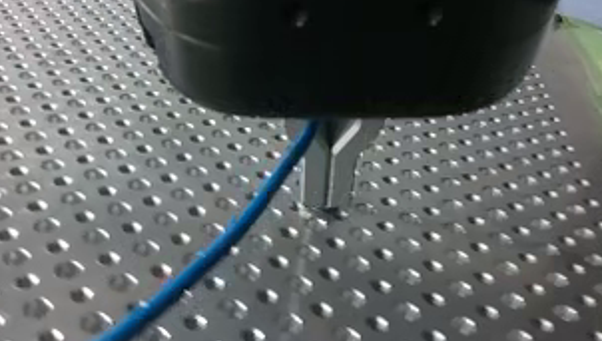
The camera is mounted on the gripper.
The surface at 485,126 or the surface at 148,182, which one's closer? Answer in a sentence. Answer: Out of the surface at 148,182 and the surface at 485,126, closest to the camera is the surface at 148,182.
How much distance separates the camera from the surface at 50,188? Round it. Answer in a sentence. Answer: The camera is separated from the surface at 50,188 by 25 cm.
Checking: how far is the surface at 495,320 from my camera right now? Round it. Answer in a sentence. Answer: The surface at 495,320 lies at roughly 22 cm from the camera.
